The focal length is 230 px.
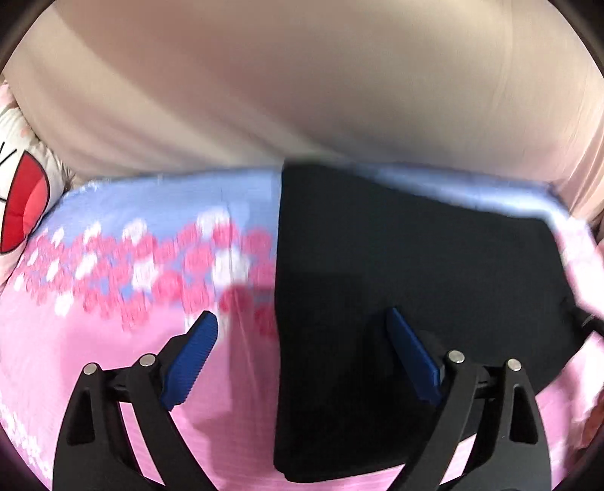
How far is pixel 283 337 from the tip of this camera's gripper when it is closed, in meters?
0.029

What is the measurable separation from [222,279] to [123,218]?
7.16 inches

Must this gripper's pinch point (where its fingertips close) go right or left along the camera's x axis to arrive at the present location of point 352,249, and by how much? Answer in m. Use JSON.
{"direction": "right", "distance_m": 0.038}

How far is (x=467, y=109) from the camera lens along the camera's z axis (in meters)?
0.143

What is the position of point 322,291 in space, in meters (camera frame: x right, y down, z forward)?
(0.014, 0.030, 0.152)

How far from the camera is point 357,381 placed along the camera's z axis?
0.388 ft

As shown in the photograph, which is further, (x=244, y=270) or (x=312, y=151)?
(x=312, y=151)

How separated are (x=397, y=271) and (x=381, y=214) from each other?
0.053 metres

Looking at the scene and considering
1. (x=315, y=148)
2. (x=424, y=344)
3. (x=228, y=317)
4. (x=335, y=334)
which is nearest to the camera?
(x=424, y=344)

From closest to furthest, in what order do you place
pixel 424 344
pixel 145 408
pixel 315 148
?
1. pixel 145 408
2. pixel 424 344
3. pixel 315 148

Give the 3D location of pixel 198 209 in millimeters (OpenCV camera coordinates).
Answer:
(-112, -41, 236)

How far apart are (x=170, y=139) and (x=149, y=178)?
98 millimetres

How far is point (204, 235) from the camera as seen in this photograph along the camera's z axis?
0.212 meters

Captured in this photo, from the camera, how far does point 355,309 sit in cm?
14.3

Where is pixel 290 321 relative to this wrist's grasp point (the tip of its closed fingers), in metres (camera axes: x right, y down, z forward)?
(-0.006, 0.014, 0.015)

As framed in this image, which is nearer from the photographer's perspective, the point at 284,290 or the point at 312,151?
the point at 284,290

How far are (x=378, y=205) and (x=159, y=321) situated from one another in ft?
0.664

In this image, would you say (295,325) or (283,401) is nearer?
(283,401)

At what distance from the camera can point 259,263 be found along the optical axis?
190mm

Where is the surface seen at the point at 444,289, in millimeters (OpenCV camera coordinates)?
(104, 31, 144)

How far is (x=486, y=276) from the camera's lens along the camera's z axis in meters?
0.144

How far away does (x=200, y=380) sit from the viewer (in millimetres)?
124

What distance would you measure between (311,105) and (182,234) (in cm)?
17.4

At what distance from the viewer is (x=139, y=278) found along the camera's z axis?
0.176 meters

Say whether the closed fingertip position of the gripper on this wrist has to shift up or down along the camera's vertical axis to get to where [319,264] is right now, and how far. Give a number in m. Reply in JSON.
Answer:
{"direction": "up", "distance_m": 0.022}

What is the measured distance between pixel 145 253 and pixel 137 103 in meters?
0.166

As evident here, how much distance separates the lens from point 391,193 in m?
0.194
